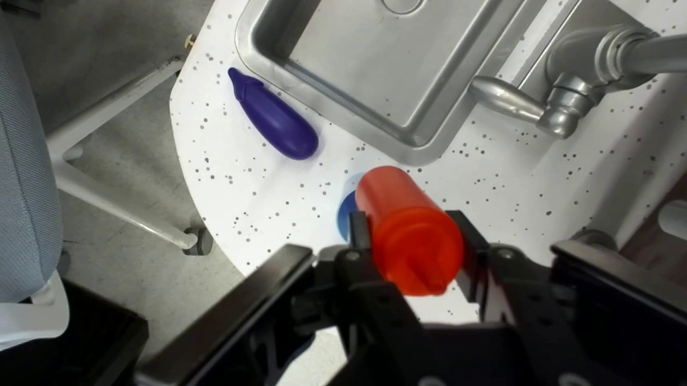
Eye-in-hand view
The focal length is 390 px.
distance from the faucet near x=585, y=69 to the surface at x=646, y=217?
It comes to 6.4 inches.
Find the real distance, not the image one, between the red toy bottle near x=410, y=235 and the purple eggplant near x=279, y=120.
Somewhere around 6.9 inches.
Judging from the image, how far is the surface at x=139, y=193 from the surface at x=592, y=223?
Looks like 34.2 inches.
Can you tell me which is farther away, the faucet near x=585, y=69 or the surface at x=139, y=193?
It would be the surface at x=139, y=193.
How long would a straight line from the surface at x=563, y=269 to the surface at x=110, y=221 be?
Close to 38.9 inches.
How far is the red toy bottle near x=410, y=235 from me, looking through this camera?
5.5 inches or so.
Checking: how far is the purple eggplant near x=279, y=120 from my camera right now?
Somewhere near 11.2 inches.
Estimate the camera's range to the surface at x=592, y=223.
Around 12.9 inches.
